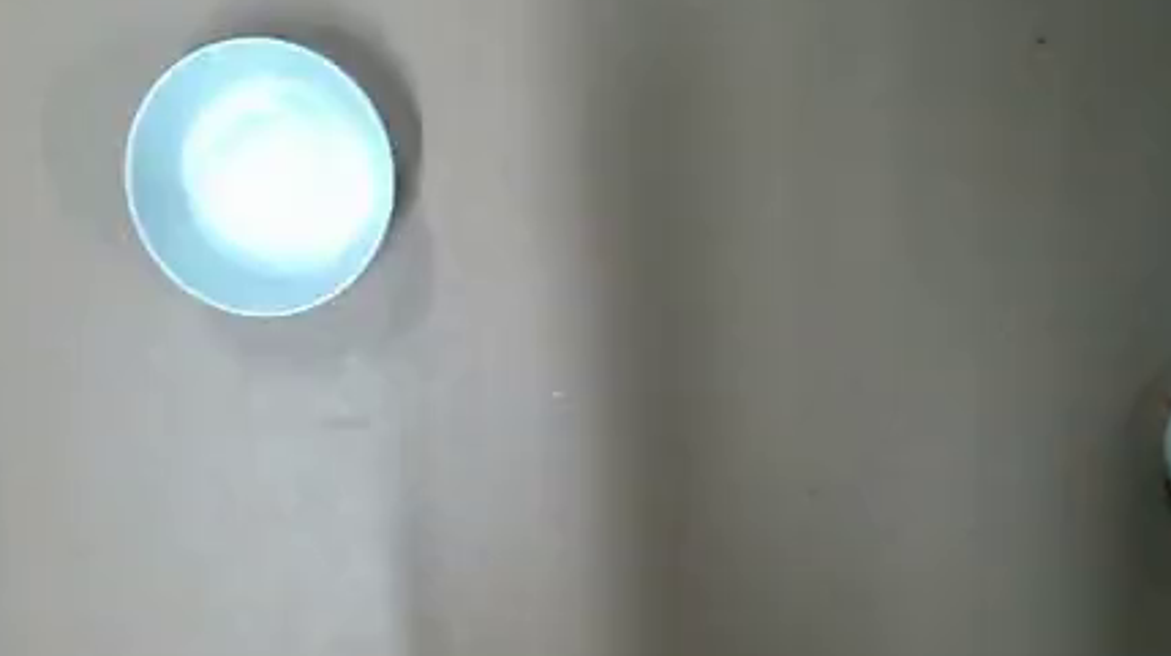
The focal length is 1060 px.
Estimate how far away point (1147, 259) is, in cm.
49.4
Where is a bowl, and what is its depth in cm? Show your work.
Position in the image: (260, 161)
Edge pixels: (260, 39), (260, 317)
Span in the image = 317 - 39 = 278 px
Physical span ~ 12.2 cm
Distance from the camera = focal length * physical span / span in the image = 1060 * 12.2 / 278 = 46.5 cm
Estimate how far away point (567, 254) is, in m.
0.510
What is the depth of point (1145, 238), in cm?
49.1
